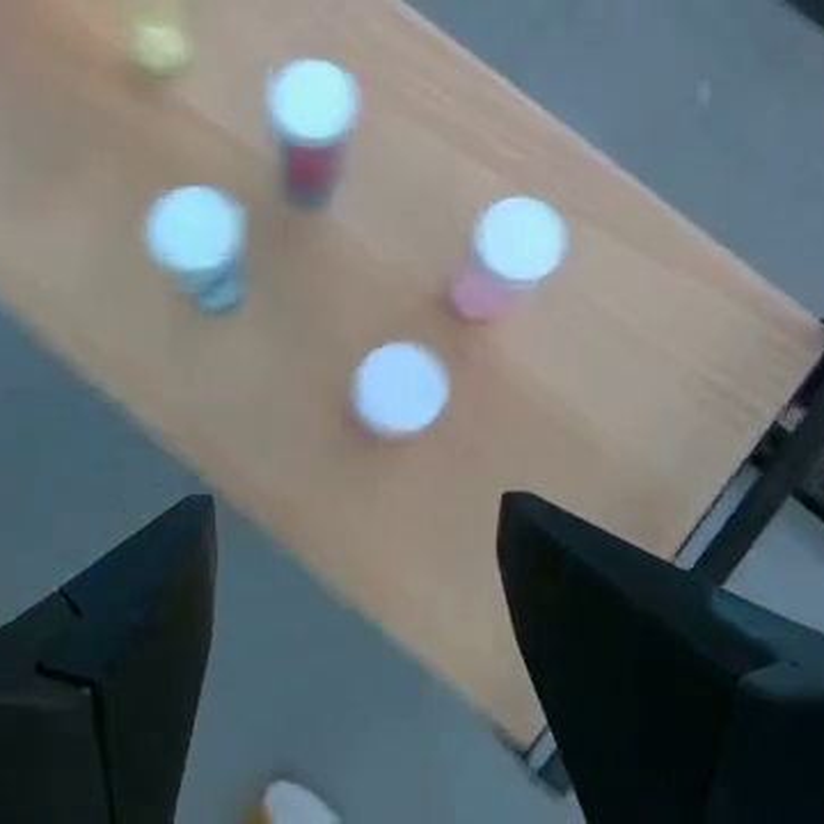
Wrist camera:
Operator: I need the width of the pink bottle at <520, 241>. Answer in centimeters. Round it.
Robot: Roughly 2cm.
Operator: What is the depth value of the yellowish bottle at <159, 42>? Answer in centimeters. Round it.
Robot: About 28cm from the camera.
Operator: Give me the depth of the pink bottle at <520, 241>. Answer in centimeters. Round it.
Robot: Maybe 22cm.
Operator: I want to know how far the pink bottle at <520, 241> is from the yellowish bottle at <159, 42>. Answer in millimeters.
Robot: 158mm or so.
